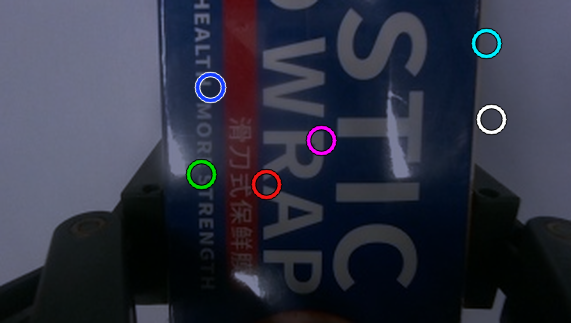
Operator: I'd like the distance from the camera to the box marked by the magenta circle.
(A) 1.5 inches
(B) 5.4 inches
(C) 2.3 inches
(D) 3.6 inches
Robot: (C)
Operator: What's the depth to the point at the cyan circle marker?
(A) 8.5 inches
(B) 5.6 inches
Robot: (B)
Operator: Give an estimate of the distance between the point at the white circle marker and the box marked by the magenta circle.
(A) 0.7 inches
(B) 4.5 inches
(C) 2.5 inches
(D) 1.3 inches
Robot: (B)
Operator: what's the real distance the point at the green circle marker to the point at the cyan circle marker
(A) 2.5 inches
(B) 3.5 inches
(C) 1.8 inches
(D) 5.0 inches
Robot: (D)
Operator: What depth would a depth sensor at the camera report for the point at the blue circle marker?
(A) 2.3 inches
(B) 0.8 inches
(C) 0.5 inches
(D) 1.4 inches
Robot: (A)
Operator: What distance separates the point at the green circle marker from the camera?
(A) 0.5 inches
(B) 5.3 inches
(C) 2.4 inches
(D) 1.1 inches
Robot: (C)
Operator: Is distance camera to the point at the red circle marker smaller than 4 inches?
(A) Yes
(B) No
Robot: (A)
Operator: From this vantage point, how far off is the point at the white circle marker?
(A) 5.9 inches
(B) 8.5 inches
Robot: (A)
